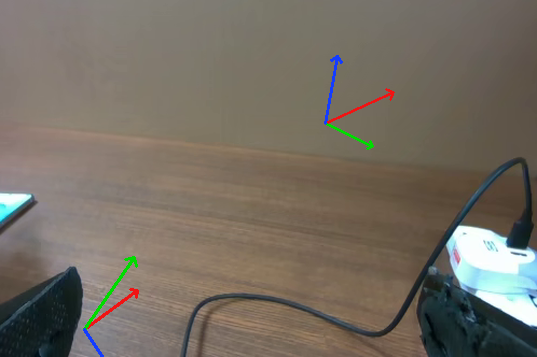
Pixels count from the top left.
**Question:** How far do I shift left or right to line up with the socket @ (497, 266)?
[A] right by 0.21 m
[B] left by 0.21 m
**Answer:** A

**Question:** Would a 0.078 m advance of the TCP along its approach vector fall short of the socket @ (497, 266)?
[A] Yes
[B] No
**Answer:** A

